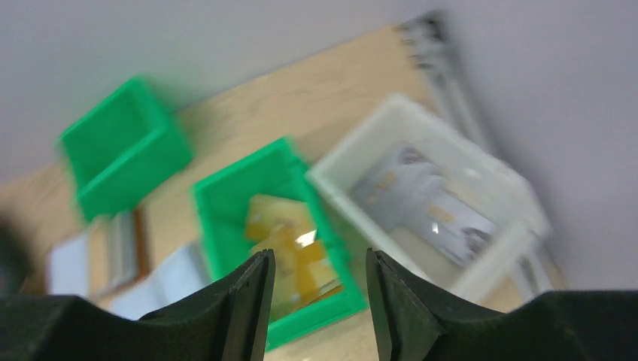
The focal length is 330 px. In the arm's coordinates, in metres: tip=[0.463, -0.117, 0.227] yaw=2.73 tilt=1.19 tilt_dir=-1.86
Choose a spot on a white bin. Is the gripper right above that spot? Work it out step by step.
White bin: pixel (486, 184)
Spot straight below the gripper: (378, 303)
Offset right in the image ≈ 0.112 m
Offset up in the image ≈ 0.095 m
Image right, in the arm's axes = (cos(yaw), sin(yaw)) = (cos(2.73), sin(2.73)) = (-0.916, 0.400)
Image up, in the arm's axes = (-sin(yaw), cos(yaw)) = (-0.400, -0.916)
Move = offset right × image right + offset up × image up = 0.112 × (-0.916, 0.400) + 0.095 × (-0.400, -0.916) = (-0.141, -0.042) m
New position = tip + move = (0.463, -0.117) + (-0.141, -0.042) = (0.322, -0.159) m
Distance to move = √((-0.141)² + (-0.042)²) = 0.147 m
Lined up (within 0.02 m)? 0.147 ≥ 0.02, so no
